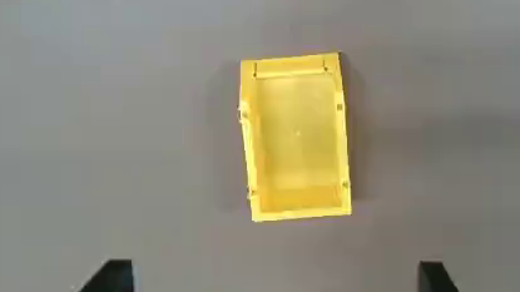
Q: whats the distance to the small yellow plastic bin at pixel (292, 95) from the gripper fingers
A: 44.6 centimeters
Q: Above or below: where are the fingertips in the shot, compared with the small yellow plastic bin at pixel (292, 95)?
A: below
